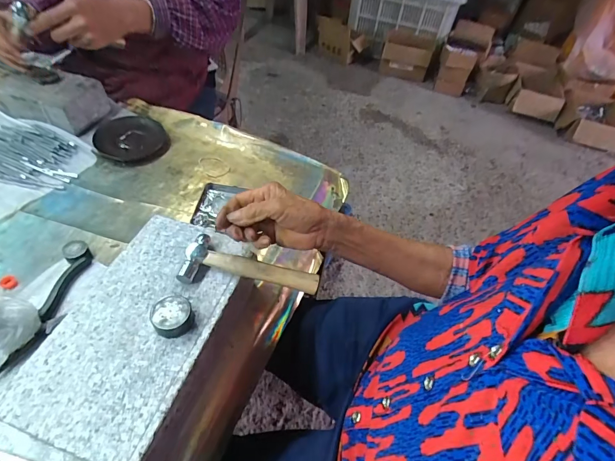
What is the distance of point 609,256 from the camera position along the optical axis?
164mm

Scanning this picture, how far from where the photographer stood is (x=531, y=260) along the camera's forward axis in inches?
10.92

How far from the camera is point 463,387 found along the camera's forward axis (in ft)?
0.759

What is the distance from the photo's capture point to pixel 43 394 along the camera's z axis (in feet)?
1.002

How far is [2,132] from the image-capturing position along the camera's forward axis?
2.138 feet

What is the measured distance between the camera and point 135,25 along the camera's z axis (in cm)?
68.6

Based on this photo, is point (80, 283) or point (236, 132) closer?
point (80, 283)

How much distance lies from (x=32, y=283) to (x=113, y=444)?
282 millimetres

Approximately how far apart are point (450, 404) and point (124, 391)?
271 millimetres

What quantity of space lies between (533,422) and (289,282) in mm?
252

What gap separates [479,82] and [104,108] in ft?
6.109

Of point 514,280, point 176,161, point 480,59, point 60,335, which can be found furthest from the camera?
point 480,59

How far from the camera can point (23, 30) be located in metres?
0.576

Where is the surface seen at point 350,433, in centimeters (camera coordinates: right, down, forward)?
(4.4, 20.6, 35.7)

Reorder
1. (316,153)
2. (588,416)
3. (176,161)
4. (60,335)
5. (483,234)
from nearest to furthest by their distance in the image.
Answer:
1. (588,416)
2. (60,335)
3. (176,161)
4. (483,234)
5. (316,153)

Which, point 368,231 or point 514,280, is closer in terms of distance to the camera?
point 514,280

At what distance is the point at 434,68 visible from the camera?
1.862m

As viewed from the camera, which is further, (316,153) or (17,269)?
(316,153)

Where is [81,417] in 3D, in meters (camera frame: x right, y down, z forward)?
(-0.191, 0.158, 0.297)

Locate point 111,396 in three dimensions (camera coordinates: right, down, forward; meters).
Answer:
(-0.173, 0.146, 0.309)

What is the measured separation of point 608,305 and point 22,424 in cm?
41.5

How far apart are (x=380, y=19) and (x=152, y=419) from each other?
214.5 cm

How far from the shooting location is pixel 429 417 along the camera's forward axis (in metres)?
0.251
